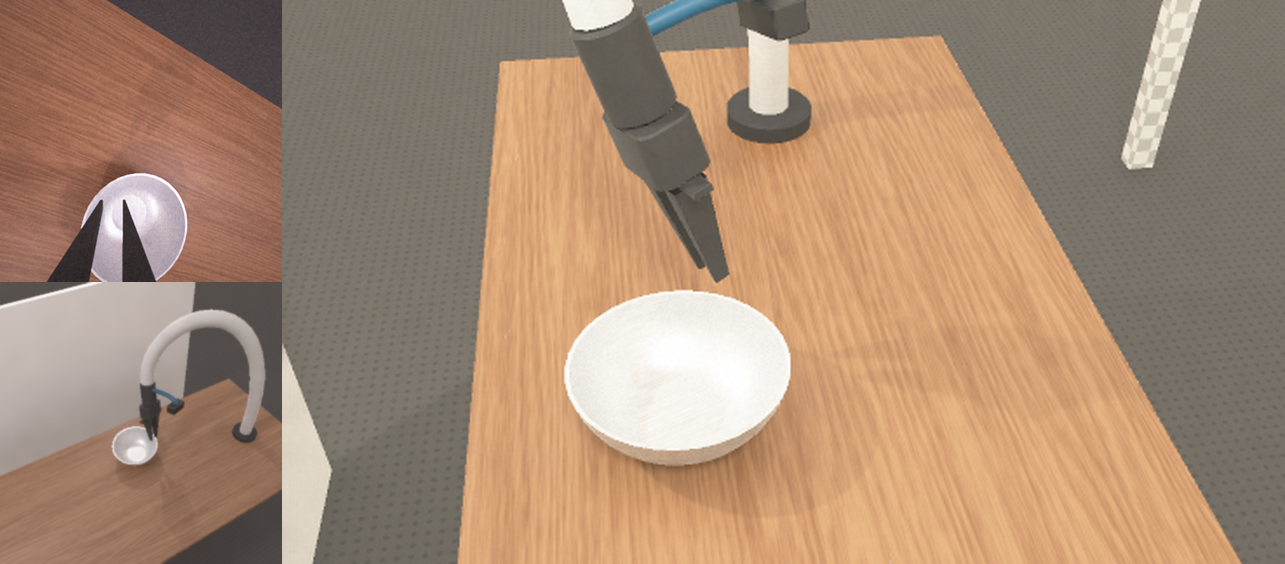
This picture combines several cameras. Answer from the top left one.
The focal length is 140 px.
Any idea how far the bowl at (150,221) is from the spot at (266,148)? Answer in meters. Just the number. 0.336
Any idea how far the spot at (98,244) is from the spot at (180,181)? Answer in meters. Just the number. 0.189
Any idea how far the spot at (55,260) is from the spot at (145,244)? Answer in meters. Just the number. 0.153
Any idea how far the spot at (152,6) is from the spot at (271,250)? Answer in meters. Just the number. 1.482
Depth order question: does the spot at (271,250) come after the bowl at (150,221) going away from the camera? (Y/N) Y
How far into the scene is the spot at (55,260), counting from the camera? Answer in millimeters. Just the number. 216
